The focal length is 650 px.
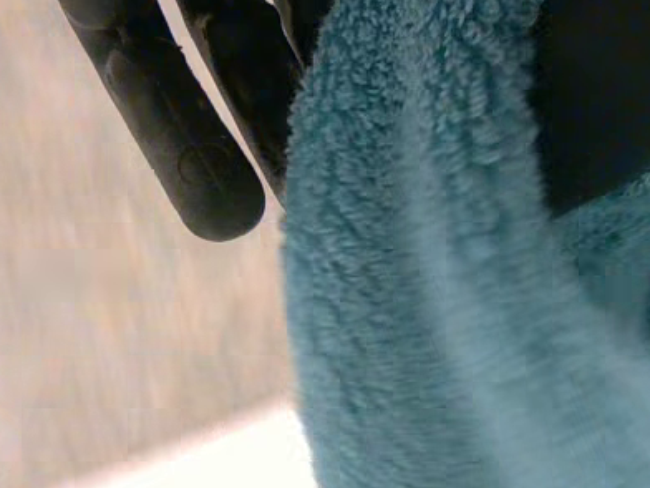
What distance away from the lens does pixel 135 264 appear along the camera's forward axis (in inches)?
23.88

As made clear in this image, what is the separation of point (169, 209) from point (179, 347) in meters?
0.128

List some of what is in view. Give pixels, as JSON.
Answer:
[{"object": "towel", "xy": [493, 372]}]

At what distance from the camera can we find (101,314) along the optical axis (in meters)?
0.606

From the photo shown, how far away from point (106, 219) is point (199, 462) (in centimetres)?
22.7

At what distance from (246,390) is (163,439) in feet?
0.281

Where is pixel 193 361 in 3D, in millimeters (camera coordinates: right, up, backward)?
(-121, -109, -625)

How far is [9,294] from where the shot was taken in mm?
590

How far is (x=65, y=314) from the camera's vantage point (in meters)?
0.600

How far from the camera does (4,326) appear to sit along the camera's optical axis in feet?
1.941

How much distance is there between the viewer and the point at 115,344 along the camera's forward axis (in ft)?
2.003

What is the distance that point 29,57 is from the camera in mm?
571

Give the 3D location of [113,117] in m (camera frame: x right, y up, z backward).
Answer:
(-0.184, 0.112, -0.589)

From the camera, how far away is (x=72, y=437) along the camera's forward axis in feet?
2.006
